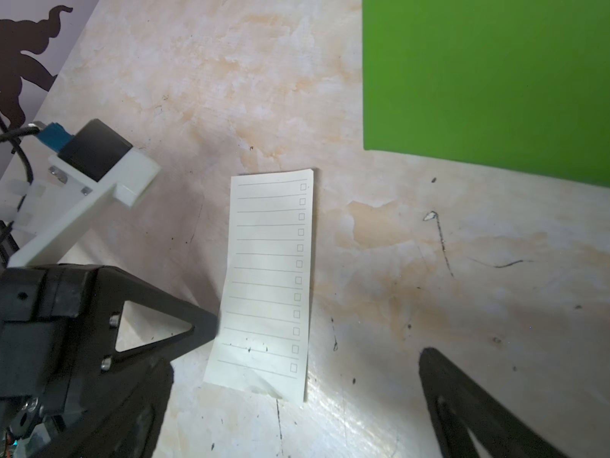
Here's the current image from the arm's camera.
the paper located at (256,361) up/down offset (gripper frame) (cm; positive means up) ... -6.9
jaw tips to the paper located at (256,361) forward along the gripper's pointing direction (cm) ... 5.4
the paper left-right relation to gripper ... left
